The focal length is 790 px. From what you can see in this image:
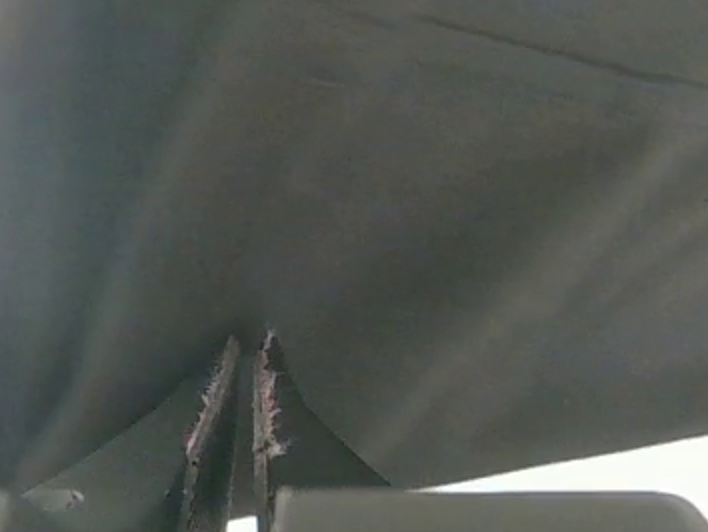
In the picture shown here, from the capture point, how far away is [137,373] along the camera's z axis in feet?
0.466

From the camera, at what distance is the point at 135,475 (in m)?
0.081

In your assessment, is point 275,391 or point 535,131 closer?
point 275,391

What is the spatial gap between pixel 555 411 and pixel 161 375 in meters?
0.115

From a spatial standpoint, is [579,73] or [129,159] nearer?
[129,159]

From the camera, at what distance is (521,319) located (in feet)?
0.630

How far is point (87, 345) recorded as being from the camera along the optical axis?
13.6cm

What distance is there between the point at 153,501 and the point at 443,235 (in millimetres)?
109

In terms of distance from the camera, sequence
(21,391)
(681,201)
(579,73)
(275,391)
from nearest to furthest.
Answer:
1. (275,391)
2. (21,391)
3. (579,73)
4. (681,201)

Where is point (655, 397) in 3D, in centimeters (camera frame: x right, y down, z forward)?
(8.5, 3.7, 23.3)

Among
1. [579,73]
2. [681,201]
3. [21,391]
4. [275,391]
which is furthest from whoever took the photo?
[681,201]

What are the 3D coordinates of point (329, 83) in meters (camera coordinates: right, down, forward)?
(-0.005, -0.033, 0.144)

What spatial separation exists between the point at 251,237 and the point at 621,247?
0.313 feet

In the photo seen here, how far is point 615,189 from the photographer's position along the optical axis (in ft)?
0.608

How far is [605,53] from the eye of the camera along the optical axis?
169 millimetres

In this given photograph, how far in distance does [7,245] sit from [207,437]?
5.0cm

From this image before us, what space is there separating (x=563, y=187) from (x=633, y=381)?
0.240 feet

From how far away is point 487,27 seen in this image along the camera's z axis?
0.154m

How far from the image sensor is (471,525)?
0.111 ft

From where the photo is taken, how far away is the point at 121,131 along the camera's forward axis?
12.4 cm

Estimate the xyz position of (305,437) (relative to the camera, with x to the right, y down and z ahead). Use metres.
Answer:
(-0.006, 0.021, 0.096)

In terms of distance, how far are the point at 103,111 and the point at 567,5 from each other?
3.69 inches
